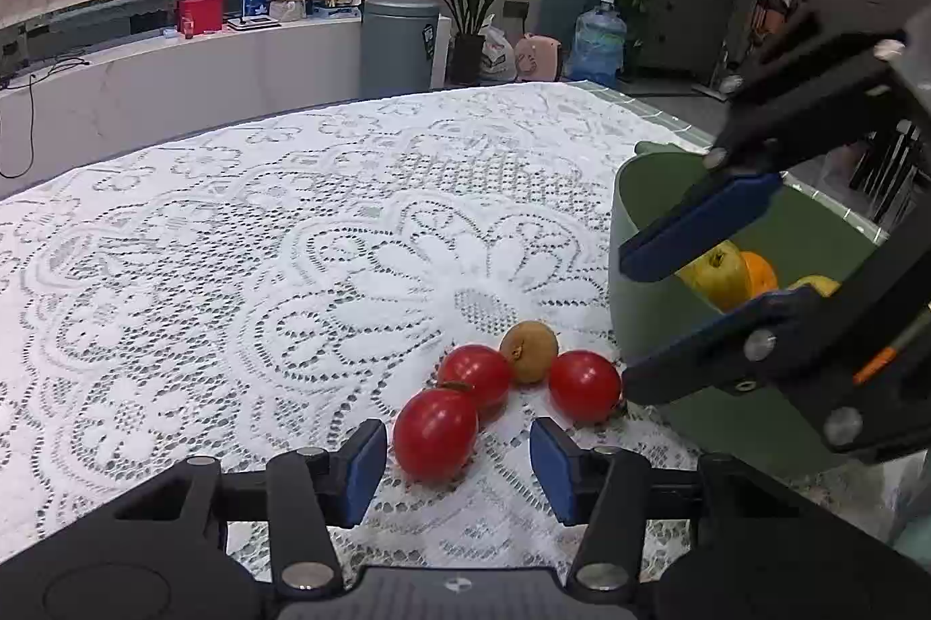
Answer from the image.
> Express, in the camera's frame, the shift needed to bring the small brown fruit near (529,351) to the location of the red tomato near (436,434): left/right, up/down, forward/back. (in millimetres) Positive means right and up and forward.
(-37, -25, -42)
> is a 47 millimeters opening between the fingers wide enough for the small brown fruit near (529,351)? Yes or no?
yes
